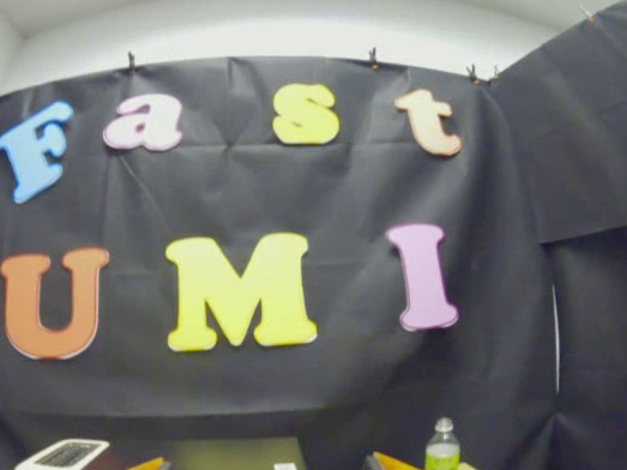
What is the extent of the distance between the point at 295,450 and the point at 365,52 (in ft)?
5.076

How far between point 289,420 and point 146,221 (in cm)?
67.3

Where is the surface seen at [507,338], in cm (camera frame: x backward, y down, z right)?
(-96.7, 29.7, 55.0)

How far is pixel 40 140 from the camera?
101.9 cm

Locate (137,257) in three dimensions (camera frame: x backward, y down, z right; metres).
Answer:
(-0.912, 0.049, -0.436)

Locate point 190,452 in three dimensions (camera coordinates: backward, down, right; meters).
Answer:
(-0.472, 0.362, -0.181)

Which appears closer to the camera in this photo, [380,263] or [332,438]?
[332,438]

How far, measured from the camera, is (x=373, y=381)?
85.6 centimetres

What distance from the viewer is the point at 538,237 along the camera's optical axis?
1.095 meters

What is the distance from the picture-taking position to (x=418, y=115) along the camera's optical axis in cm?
126.6

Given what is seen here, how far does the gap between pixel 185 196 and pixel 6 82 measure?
3.882 ft

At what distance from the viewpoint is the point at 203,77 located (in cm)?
121.0

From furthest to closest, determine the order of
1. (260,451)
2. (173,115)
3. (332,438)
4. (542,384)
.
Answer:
(173,115) > (542,384) > (332,438) > (260,451)

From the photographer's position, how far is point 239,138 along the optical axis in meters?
1.122

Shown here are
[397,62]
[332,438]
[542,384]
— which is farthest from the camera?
[397,62]

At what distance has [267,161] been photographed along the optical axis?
110.0 centimetres

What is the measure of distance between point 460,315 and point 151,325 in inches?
30.93

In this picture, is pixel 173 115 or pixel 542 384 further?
pixel 173 115

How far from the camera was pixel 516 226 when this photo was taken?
110.4cm

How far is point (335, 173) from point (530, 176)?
26.18 inches

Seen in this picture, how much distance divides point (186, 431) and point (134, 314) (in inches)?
13.32

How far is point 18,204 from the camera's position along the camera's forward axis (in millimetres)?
918

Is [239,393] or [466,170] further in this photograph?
[466,170]
